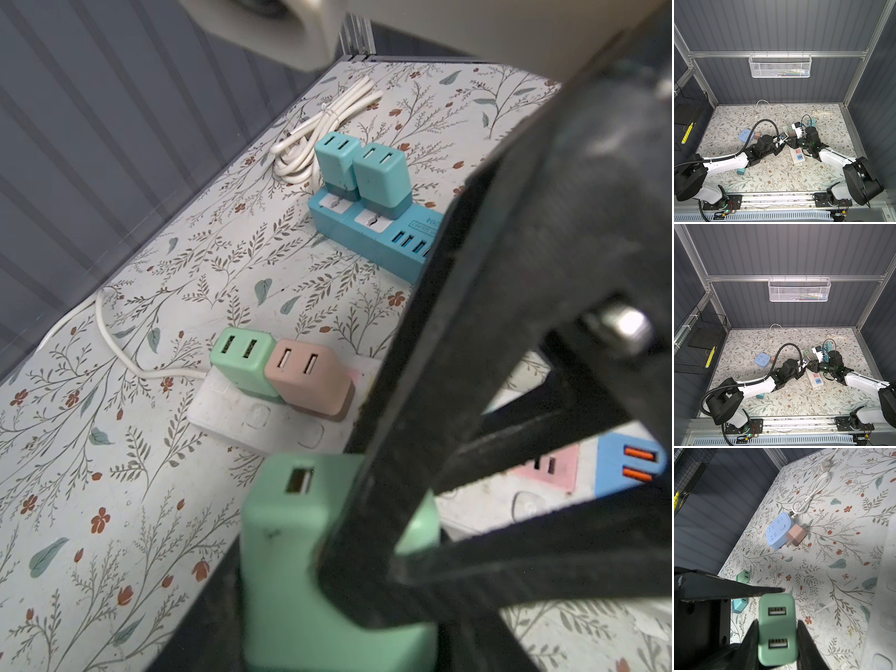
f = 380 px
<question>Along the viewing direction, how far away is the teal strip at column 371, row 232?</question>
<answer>Around 318 millimeters.</answer>
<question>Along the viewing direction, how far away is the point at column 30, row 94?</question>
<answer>Around 382 millimeters.</answer>
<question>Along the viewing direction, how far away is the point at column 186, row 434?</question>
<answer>Around 304 millimeters.</answer>
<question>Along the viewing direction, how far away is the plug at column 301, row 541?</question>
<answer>Around 73 millimeters.</answer>
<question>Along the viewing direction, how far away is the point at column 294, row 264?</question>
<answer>Around 374 millimeters.</answer>
